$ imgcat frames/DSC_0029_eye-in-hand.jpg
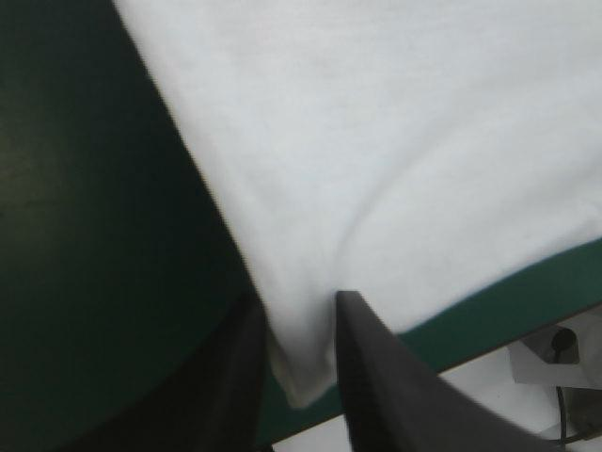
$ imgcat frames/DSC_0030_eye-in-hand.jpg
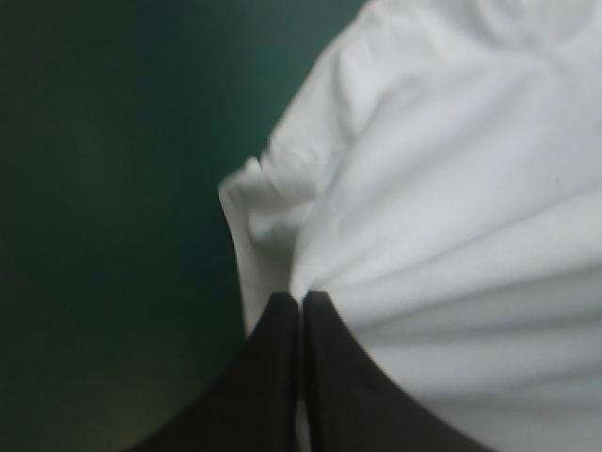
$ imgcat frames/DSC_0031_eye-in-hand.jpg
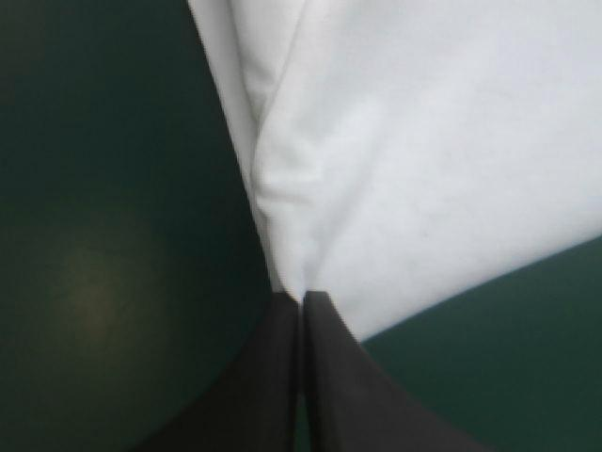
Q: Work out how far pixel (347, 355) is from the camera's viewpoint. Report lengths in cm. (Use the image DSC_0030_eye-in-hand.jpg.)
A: Roughly 8.5cm.
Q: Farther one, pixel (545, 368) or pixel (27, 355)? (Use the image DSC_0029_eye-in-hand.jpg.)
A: Pixel (545, 368).
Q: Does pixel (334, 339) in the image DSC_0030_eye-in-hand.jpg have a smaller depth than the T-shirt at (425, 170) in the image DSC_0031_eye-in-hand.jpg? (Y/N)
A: Y.
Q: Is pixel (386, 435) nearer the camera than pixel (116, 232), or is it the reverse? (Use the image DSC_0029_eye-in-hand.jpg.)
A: Pixel (386, 435).
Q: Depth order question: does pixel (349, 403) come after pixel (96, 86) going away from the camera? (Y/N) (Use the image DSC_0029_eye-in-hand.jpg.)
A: N.
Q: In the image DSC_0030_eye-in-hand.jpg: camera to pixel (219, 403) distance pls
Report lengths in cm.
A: Roughly 7.1cm.
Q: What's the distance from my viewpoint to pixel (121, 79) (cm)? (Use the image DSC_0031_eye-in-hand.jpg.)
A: Roughly 17.6cm.
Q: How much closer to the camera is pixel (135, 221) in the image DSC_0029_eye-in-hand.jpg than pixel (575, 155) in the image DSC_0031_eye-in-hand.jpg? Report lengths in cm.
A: 2.5cm.
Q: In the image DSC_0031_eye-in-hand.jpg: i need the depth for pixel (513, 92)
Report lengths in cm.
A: Roughly 17.8cm.
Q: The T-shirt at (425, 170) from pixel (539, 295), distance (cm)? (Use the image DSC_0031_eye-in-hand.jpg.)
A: Roughly 6.7cm.
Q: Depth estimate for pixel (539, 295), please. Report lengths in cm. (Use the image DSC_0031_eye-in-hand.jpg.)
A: Roughly 18.1cm.
